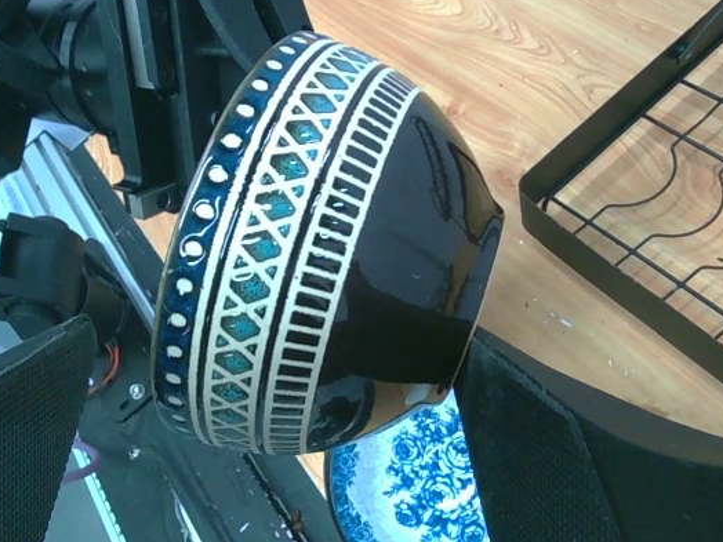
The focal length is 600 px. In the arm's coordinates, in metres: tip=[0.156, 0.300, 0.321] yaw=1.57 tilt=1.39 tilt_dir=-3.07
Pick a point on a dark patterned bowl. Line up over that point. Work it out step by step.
Dark patterned bowl: at (330, 259)
Spot straight below the gripper: (270, 330)
Offset right in the image ≈ 0.028 m
Offset up in the image ≈ -0.004 m
Image right, in the arm's axes = (cos(yaw), sin(yaw)) = (cos(1.57), sin(1.57)) = (0.001, 1.000)
Image up, in the arm's axes = (-sin(yaw), cos(yaw)) = (-1.000, 0.001)
Move = offset right × image right + offset up × image up = 0.028 × (0.001, 1.000) + (-0.004) × (-1.000, 0.001) = (0.004, 0.028) m
Goal = tip + move = (0.156, 0.300) + (0.004, 0.028) = (0.160, 0.328) m
Length of the move = √(0.004² + 0.028²) = 0.028 m
Lined up to begin with (within 0.02 m)? 0.028 ≥ 0.02, so no
